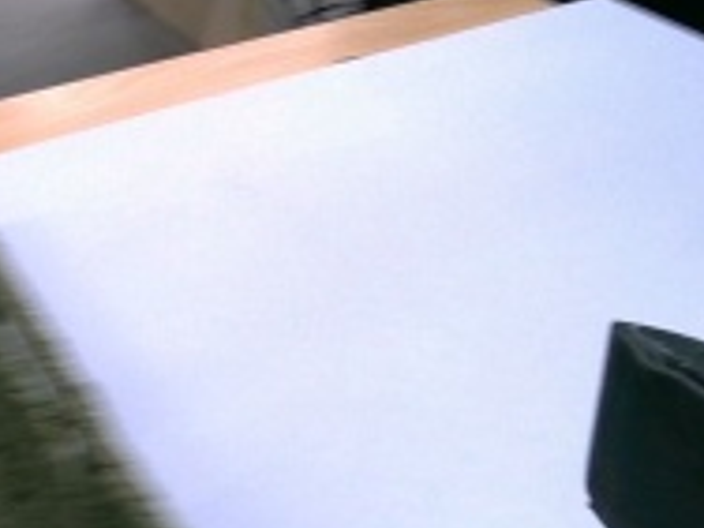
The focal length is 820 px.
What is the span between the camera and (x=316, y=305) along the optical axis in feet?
1.267

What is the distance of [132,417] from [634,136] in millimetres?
389

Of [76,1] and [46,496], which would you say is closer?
[46,496]

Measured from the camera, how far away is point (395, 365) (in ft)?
1.196

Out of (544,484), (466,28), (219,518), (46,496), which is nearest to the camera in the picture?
(46,496)

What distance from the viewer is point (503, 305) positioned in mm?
411

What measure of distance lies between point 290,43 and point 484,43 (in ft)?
0.477

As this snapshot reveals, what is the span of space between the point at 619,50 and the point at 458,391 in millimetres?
408

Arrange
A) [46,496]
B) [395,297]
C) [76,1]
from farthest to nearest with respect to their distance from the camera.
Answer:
[76,1], [395,297], [46,496]

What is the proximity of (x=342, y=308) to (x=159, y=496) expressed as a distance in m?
0.136

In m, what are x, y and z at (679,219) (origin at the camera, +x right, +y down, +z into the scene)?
(0.176, -0.024, 0.496)

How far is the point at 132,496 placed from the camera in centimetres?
15.0

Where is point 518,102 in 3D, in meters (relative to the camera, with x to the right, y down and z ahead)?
(0.106, -0.106, 0.582)

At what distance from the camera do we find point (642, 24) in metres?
0.718

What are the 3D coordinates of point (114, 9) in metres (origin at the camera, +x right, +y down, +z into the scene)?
(-0.612, -0.660, 2.063)

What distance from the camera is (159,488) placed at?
0.952ft

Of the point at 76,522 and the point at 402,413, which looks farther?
the point at 402,413

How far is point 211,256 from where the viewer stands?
401 millimetres

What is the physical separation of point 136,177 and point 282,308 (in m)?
0.128

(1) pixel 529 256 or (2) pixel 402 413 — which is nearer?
(2) pixel 402 413

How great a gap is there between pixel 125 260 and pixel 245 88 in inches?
7.78

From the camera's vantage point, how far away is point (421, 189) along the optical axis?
481mm

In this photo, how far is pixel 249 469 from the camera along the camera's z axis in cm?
30.5
